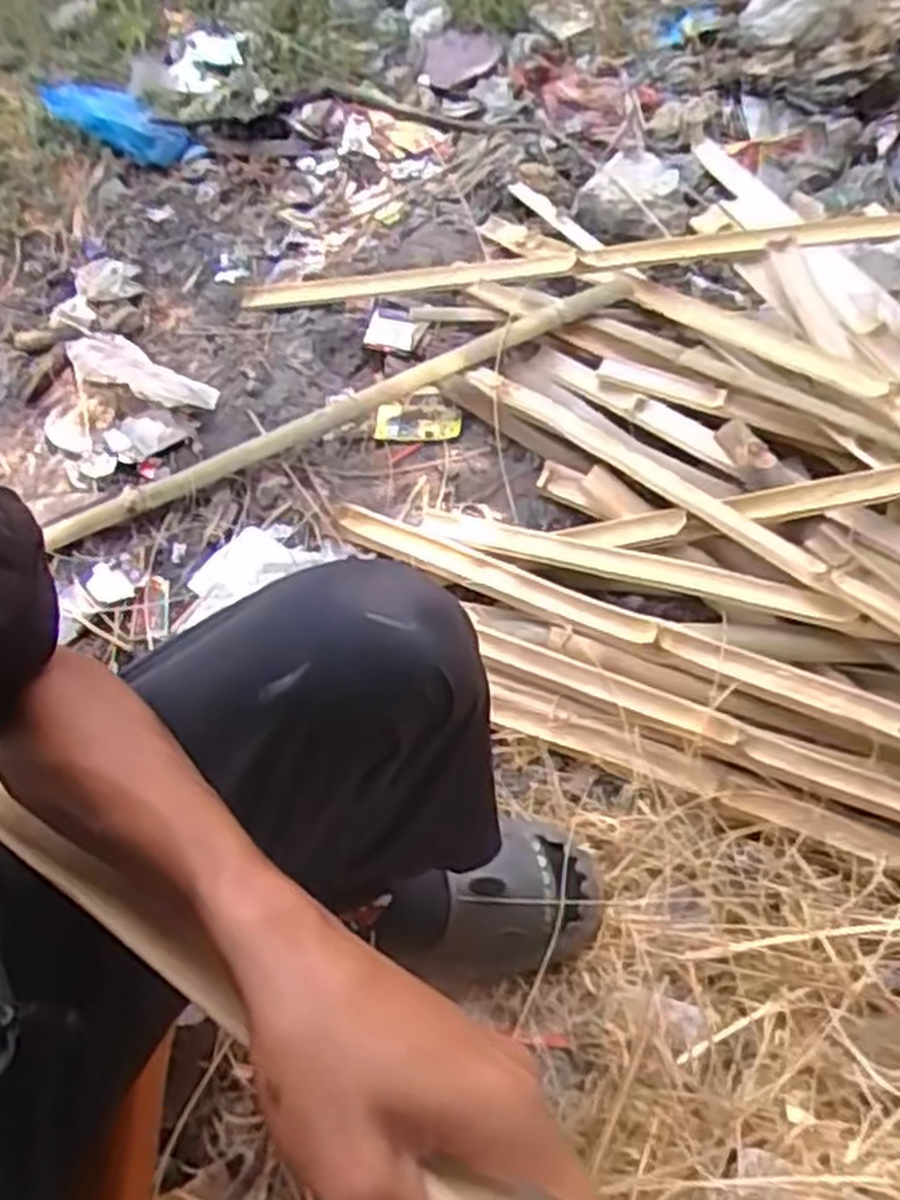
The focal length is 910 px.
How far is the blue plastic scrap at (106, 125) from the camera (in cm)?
136.0
